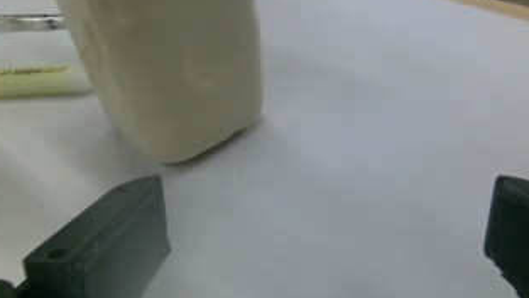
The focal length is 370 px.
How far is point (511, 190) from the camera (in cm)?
8.2
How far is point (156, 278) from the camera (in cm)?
16.0
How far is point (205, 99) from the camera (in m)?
0.188
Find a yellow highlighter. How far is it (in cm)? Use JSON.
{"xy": [4, 83], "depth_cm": 25.3}
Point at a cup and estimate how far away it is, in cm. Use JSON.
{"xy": [164, 48], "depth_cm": 15.9}
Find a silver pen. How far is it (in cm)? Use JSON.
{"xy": [19, 21], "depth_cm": 33.7}
